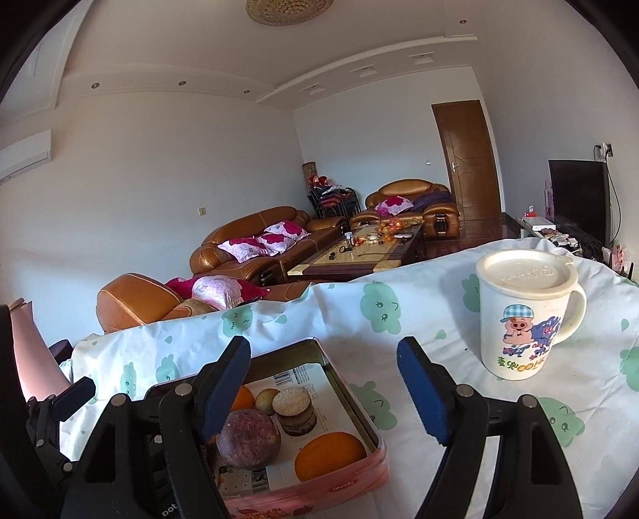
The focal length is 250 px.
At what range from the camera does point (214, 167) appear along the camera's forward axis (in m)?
2.755

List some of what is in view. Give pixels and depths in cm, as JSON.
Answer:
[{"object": "passion fruit", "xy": [249, 439], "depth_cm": 13.6}, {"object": "tray", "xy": [361, 415], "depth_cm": 14.2}, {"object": "white lidded cartoon mug", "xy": [522, 311], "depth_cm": 13.1}]

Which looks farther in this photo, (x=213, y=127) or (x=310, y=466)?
(x=213, y=127)

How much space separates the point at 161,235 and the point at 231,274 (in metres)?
1.036

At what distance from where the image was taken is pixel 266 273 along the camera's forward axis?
2.182 meters

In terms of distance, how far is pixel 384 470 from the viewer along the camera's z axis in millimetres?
112

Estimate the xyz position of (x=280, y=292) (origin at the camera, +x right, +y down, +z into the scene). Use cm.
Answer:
(-26.4, 11.1, 152.2)

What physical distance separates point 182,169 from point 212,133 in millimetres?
770

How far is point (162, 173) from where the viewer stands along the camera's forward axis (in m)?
2.126

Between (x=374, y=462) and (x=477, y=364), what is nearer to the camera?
(x=374, y=462)

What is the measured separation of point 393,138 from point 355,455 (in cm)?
445.0

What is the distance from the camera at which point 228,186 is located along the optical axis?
2.963 metres

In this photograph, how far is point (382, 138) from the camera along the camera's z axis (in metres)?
3.699

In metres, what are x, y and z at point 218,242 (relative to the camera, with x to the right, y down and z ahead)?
(-1.147, -0.357, 2.534)

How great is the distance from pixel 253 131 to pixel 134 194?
7.332 feet

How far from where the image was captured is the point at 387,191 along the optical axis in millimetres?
3700

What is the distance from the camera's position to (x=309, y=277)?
1637mm
